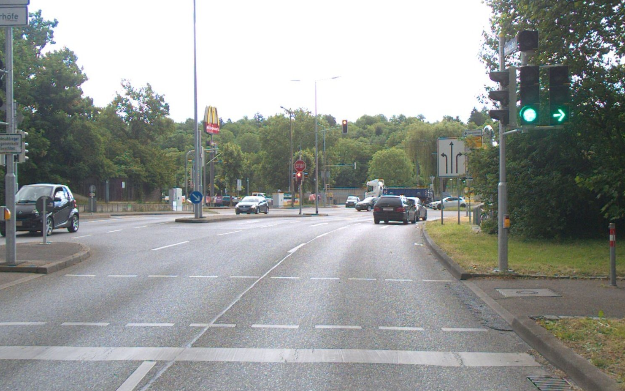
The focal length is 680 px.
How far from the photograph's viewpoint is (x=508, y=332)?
746 cm

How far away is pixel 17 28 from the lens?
1196 cm

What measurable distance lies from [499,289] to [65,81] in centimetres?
4184

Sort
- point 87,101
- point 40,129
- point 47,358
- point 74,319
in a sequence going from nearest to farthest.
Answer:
point 47,358 → point 74,319 → point 40,129 → point 87,101

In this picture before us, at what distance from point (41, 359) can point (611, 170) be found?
18.2 metres

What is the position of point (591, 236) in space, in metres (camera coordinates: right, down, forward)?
(8.35, 1.18, 20.12)

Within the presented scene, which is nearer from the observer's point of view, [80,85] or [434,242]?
[434,242]

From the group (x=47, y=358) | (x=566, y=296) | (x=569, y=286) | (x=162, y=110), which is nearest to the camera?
(x=47, y=358)

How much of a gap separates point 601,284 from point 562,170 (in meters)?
9.76

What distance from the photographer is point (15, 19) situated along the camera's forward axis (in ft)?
39.3

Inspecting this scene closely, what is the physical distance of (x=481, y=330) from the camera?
7.54m

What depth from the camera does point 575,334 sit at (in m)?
6.55

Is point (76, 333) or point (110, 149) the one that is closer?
point (76, 333)

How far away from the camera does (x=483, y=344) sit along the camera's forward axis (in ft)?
22.6

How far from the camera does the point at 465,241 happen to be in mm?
18722

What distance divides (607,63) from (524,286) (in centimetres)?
1212

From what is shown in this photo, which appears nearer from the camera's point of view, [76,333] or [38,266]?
[76,333]

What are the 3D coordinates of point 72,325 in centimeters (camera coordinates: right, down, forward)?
(-265, 137, 767)

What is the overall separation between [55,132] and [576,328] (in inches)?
1792

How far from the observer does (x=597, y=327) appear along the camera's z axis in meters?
6.91

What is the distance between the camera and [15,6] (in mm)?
12026

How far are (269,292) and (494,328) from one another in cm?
370

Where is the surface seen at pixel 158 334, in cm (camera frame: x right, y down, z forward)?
(-159, 137, 714)
